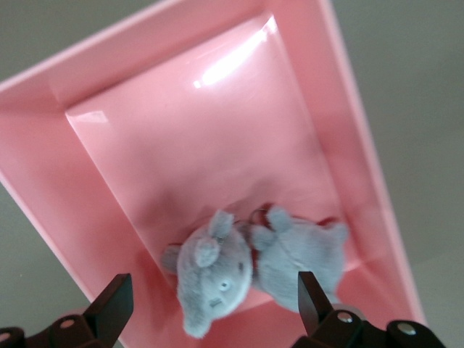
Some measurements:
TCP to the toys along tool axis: 7 cm
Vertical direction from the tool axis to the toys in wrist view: down
